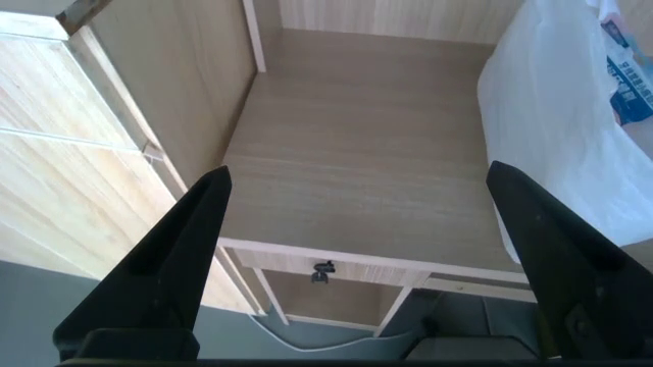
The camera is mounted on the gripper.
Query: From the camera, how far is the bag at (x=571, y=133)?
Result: 25.6 cm
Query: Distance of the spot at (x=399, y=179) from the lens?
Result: 46.1 cm
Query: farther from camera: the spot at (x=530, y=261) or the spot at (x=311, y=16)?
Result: the spot at (x=311, y=16)
